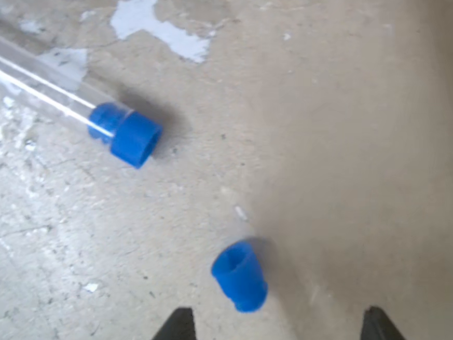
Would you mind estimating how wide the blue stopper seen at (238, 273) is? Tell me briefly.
Looks like 16 millimetres.
